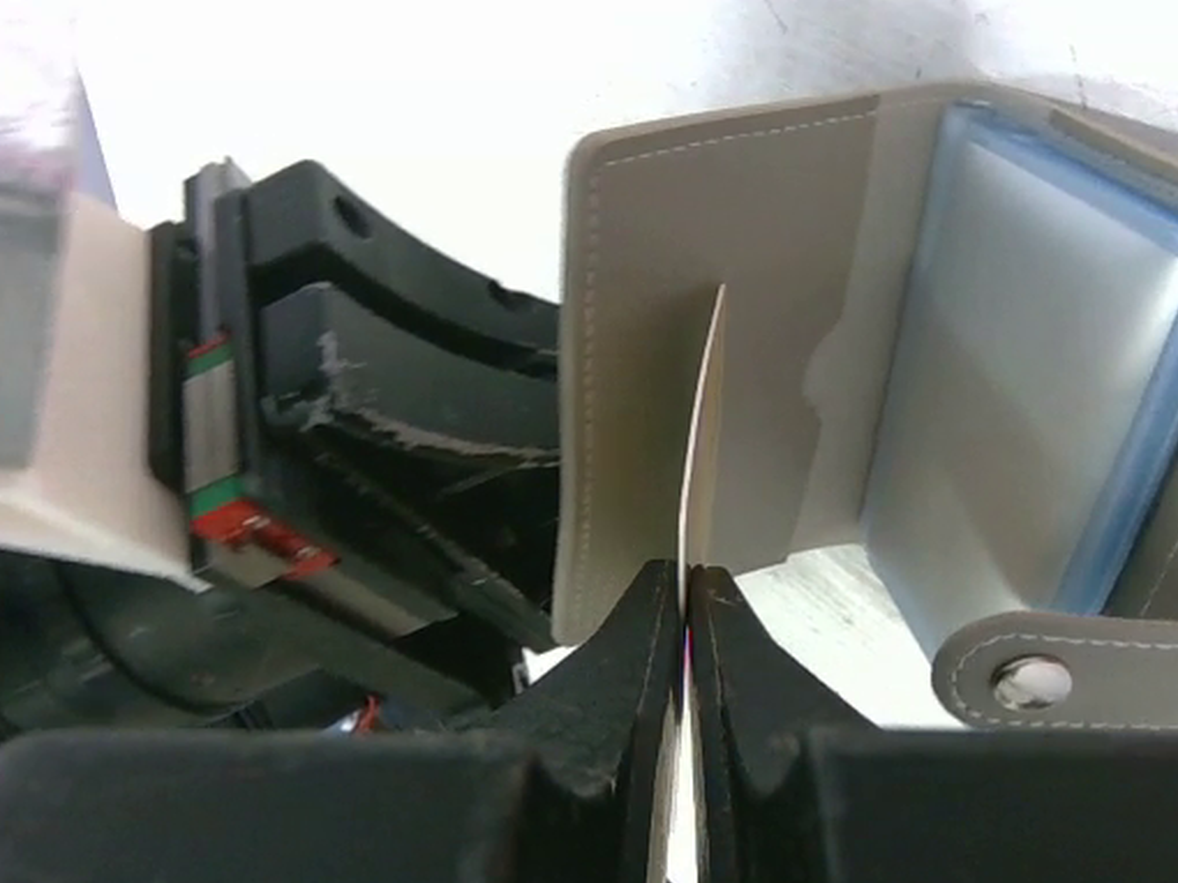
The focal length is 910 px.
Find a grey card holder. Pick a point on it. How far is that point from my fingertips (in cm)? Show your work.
Where the fingertips would meet: pixel (684, 580), depth ≈ 14.9 cm
Grey card holder: pixel (1017, 347), depth ≈ 14.5 cm
Ahead = object depth - fingertip depth = 14.5 - 14.9 = -0.4 cm
Right of the fingertips ≈ 5.3 cm
Down from the fingertips ≈ -3.8 cm
Straight-line distance = √(ahead² + right² + down²) = √((-0.4)² + 5.3² + (-3.8)²) = 6.5 cm
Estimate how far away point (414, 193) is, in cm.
30.3
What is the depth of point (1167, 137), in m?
0.142
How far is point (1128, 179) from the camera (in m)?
0.126
